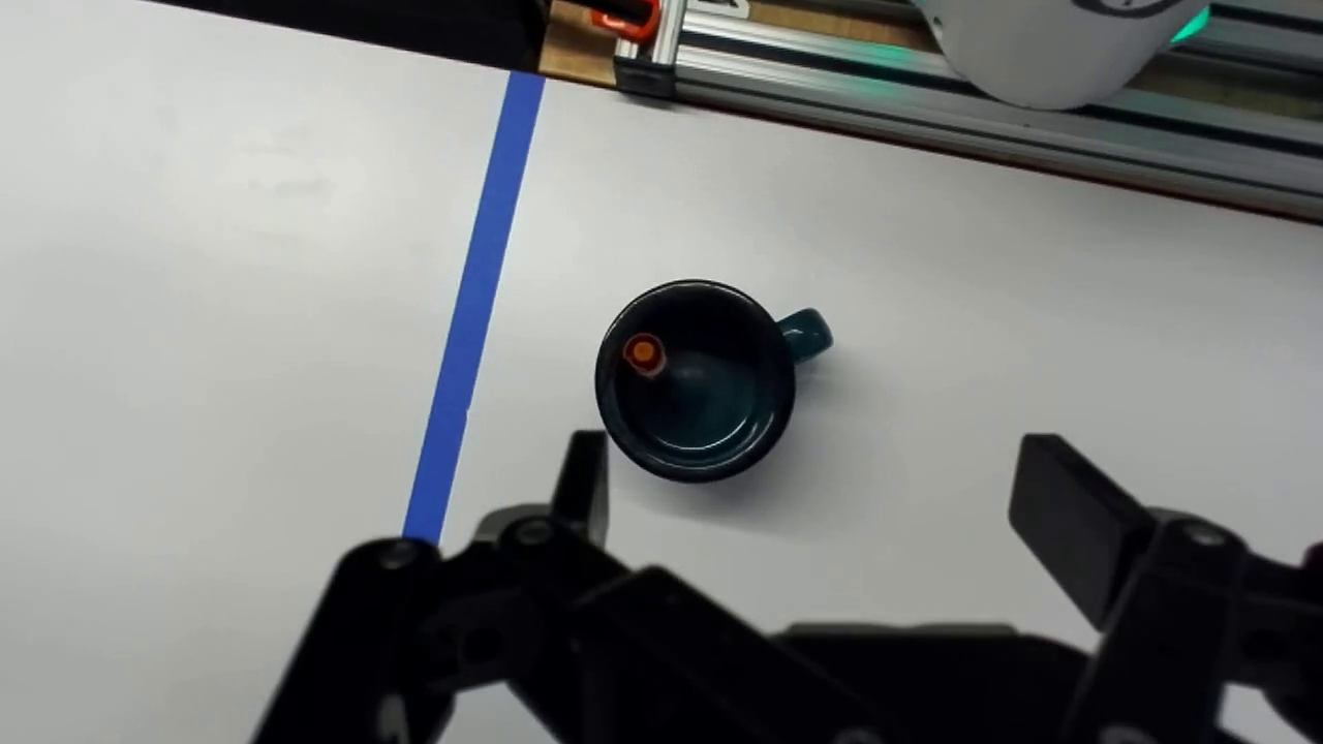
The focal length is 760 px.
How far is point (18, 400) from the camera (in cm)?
48.1
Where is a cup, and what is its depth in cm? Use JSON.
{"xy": [700, 358], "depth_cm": 46.6}
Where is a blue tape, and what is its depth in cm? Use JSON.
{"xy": [452, 399], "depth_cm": 47.7}
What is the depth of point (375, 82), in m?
0.496
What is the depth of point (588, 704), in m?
0.098
